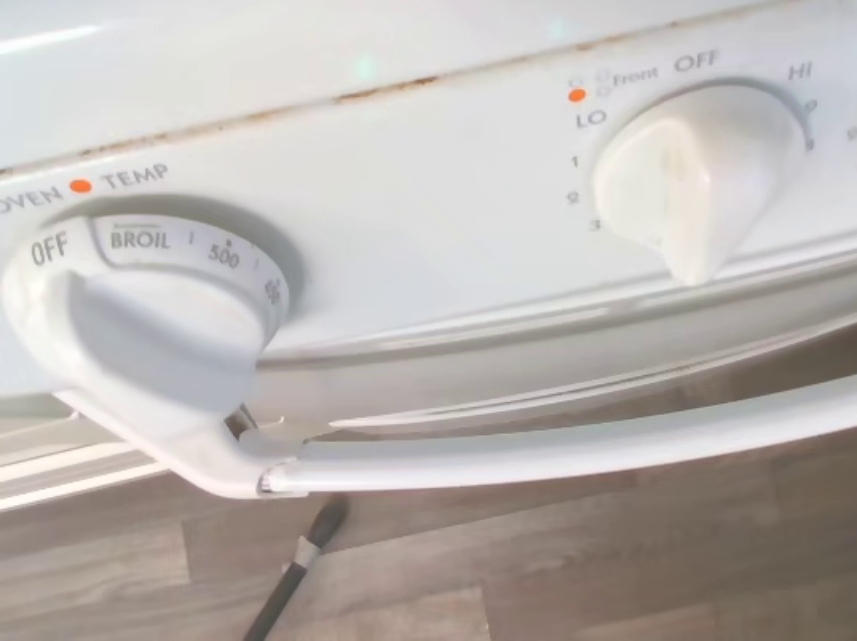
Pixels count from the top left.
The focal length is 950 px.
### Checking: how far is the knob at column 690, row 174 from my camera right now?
around 210 millimeters

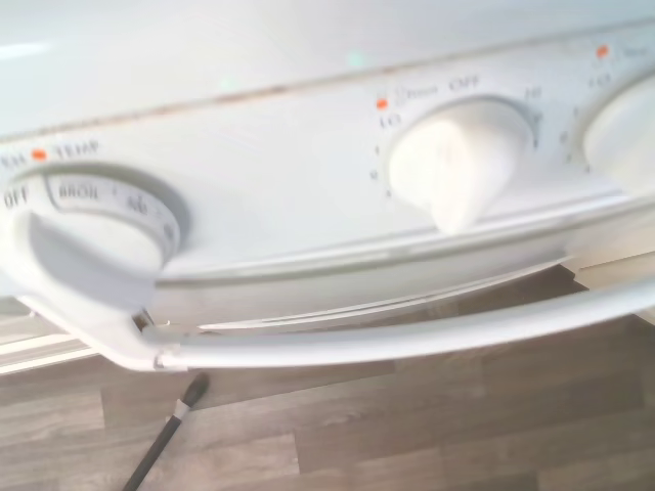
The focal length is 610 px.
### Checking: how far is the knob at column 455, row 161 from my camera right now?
around 200 millimeters

